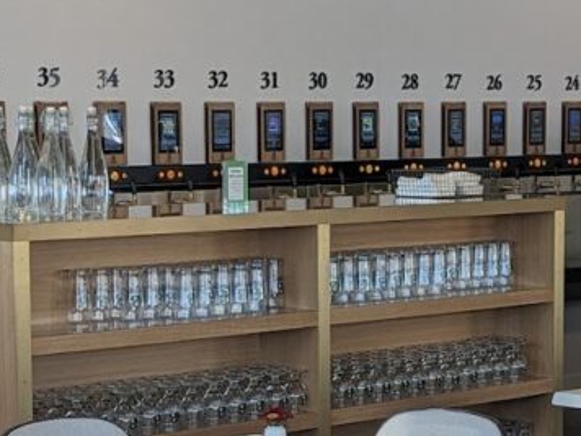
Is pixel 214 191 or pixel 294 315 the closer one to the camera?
pixel 294 315

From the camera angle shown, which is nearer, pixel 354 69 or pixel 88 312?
pixel 88 312

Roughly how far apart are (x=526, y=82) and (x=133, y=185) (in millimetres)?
2901

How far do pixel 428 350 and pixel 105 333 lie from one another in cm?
162

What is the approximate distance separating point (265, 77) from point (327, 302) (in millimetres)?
3127

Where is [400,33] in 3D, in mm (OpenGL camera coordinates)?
(597, 997, -10237)

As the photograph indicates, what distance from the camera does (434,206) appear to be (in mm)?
7015

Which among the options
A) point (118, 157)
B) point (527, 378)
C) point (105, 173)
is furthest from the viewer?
point (118, 157)

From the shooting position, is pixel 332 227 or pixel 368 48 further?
pixel 368 48

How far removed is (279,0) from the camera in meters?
9.68

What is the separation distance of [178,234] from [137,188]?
8.67 ft

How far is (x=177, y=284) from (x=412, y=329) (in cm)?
129

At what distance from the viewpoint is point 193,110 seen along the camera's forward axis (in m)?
9.33

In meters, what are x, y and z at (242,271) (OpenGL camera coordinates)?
(-0.17, -0.19, -6.65)

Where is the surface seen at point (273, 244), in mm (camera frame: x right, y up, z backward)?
(-62, -95, -6851)

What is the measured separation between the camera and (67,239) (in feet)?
19.5

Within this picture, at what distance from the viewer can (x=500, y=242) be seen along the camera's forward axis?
753 centimetres

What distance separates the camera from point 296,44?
9.76 m

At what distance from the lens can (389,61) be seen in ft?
33.4

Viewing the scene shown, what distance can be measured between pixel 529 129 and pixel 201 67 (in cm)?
241

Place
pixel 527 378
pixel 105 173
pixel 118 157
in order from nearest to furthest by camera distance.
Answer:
1. pixel 105 173
2. pixel 527 378
3. pixel 118 157

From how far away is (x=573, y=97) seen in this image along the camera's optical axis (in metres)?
11.1

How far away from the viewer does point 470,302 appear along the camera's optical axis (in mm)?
7228
